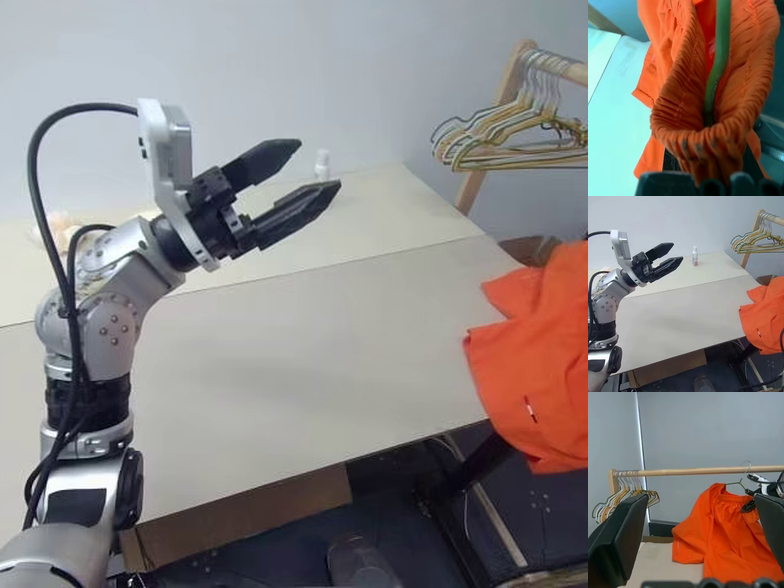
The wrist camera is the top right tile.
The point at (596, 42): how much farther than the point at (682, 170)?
About 457 mm
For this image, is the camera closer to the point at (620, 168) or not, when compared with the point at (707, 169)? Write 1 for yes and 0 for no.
0
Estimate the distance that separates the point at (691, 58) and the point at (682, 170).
About 61 mm
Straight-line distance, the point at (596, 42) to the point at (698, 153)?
About 591 mm
